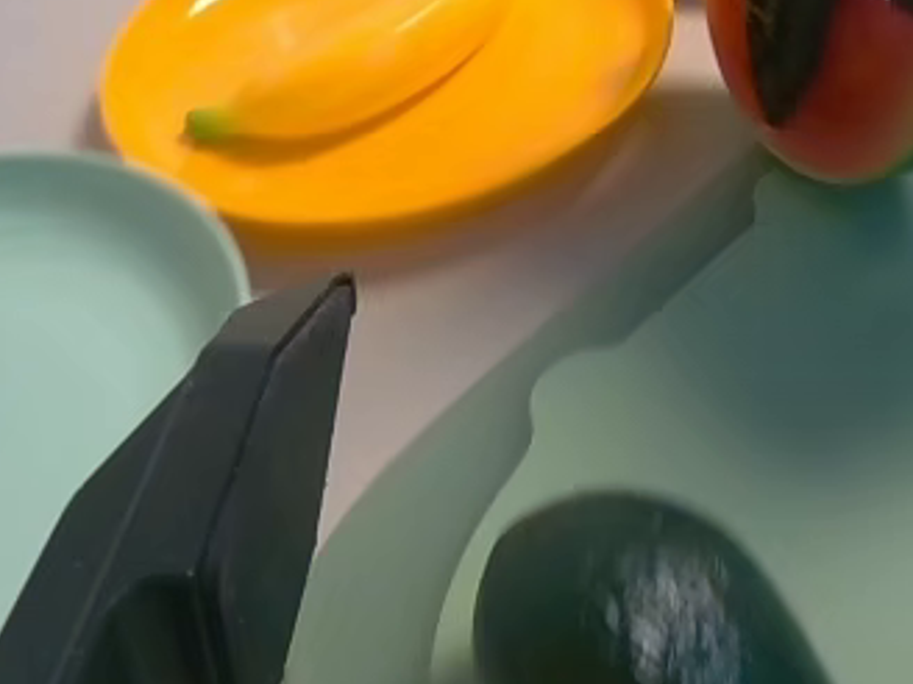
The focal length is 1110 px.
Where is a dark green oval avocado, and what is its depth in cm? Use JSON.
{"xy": [644, 657], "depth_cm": 17.5}
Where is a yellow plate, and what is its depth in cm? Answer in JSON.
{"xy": [577, 51], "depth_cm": 39.8}
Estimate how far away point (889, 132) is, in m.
0.30
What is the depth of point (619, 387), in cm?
29.8
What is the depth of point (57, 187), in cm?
35.2
